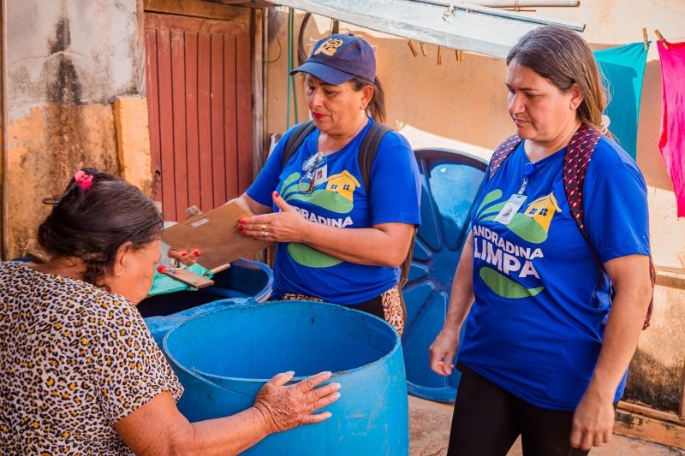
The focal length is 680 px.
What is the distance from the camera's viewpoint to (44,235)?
1.50m

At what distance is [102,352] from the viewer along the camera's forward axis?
138cm

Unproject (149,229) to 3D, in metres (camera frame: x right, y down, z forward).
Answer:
(-0.44, 0.00, 1.53)

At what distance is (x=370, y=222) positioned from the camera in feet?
7.58

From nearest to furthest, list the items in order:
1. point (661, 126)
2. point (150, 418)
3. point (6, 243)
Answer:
point (150, 418) < point (6, 243) < point (661, 126)

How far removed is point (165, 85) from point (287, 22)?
1083 millimetres

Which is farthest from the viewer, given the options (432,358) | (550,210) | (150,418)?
(432,358)

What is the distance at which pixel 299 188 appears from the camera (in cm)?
237

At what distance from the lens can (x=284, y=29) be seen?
4996 mm

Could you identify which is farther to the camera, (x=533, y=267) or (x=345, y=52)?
(x=345, y=52)

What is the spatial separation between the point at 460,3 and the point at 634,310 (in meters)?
2.61

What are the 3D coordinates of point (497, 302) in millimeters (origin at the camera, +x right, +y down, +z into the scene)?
(433, 209, 1893)

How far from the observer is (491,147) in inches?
167

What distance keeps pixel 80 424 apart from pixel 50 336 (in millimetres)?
203

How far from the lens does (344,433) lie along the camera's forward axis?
5.29ft

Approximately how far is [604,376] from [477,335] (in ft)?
1.35

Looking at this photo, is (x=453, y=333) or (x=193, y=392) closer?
(x=193, y=392)

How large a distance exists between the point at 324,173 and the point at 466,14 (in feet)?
6.15

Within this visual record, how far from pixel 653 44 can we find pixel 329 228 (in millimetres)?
2477

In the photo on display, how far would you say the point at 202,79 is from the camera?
4703 mm

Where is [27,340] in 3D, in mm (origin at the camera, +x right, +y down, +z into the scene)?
(-646, 230, 1388)

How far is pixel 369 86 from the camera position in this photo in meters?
2.41

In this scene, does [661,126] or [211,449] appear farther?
[661,126]
